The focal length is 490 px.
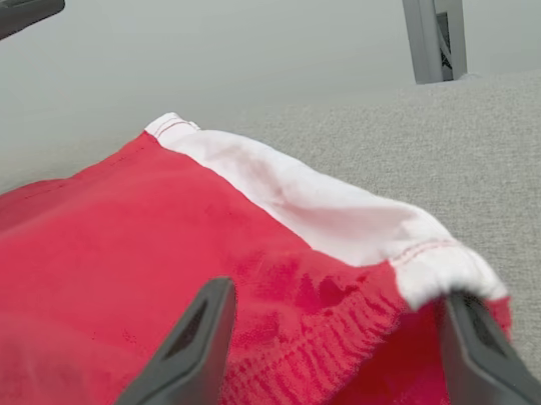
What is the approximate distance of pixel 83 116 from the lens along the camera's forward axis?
2.760ft

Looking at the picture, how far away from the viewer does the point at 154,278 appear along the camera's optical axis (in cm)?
21.4

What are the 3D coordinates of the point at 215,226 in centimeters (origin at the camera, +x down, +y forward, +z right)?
(1.1, 23.1, -2.5)

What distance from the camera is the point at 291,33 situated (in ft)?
2.121

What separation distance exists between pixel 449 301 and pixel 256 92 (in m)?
0.643

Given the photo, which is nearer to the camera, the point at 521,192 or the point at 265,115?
the point at 521,192

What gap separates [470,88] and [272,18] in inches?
15.08

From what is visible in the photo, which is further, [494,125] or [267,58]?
[267,58]

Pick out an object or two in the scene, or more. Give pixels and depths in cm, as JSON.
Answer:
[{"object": "garment", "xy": [139, 268], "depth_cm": 22.0}]

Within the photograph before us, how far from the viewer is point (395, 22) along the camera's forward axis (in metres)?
0.598

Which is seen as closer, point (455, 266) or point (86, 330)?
point (455, 266)

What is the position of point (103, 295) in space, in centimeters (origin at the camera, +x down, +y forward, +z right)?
(3.9, 21.1, -6.9)

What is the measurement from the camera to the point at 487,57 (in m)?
0.587

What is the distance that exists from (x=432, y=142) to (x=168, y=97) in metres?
0.567

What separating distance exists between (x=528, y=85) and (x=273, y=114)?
175 mm

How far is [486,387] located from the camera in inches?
2.84

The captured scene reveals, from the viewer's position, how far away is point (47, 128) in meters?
0.876

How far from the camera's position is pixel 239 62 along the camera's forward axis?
0.694m
